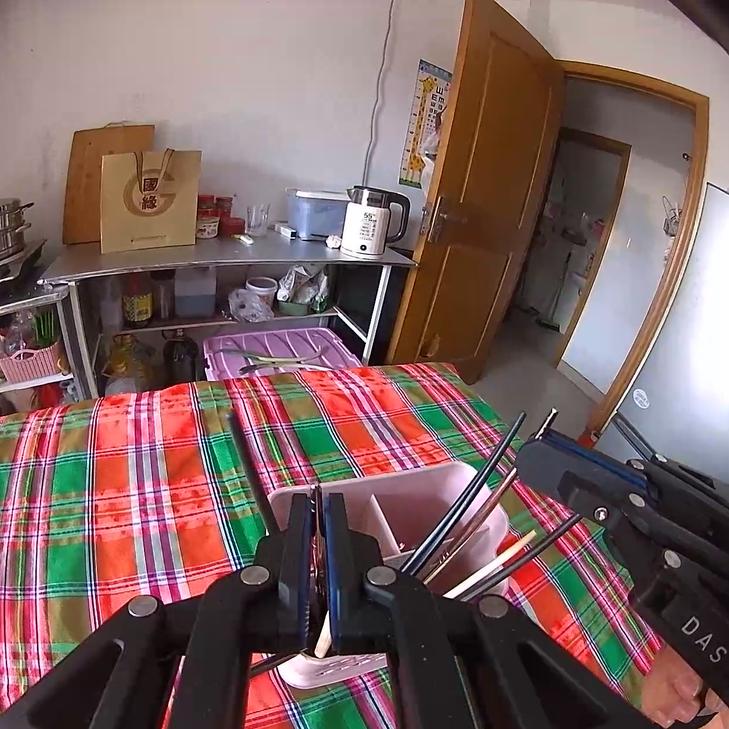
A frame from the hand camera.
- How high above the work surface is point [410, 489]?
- ~0.119 m
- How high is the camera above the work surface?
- ~0.300 m
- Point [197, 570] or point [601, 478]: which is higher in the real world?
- point [601, 478]
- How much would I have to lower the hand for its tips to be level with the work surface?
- ~0.191 m
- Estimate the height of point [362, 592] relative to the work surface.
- ~0.222 m
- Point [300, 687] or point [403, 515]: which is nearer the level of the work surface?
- point [300, 687]
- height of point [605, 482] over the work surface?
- ~0.237 m
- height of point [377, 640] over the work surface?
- ~0.224 m
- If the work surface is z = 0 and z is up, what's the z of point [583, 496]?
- ~0.232 m
